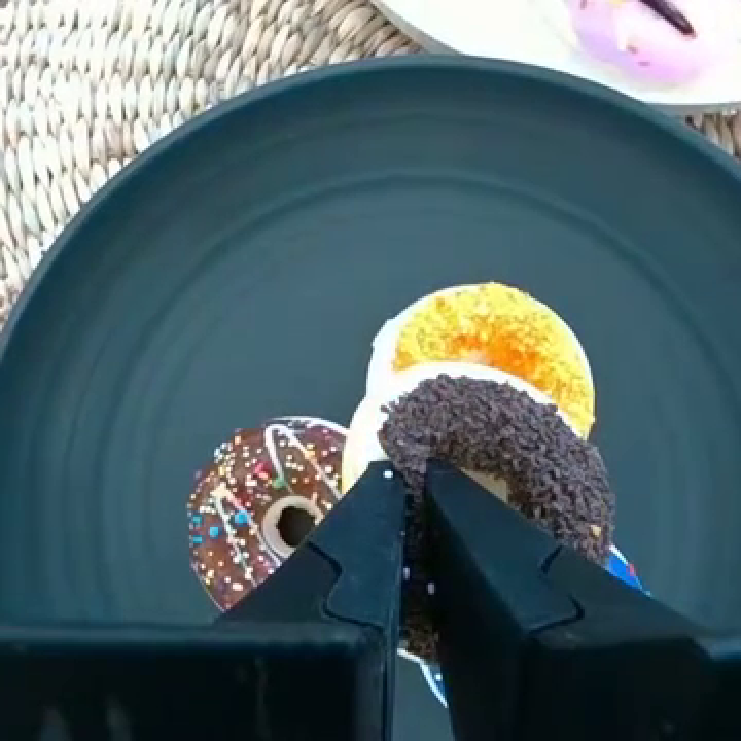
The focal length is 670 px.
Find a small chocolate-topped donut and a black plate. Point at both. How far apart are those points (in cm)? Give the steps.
Small chocolate-topped donut: pixel (264, 495), depth: about 14.0 cm
Black plate: pixel (392, 178), depth: about 16.0 cm
Offset in the image plane: about 7.8 cm
Depth offset = 16.0 - 14.0 = 2.0 cm
Total distance = sqrt(offset in the image plane^2 + depth offset^2) = sqrt(7.8^2 + 2.0^2) = 8.1 cm
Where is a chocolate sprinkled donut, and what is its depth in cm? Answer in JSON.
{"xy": [470, 422], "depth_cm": 10.6}
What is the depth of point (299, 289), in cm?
16.5
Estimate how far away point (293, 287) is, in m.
0.165
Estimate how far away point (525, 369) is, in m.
0.137
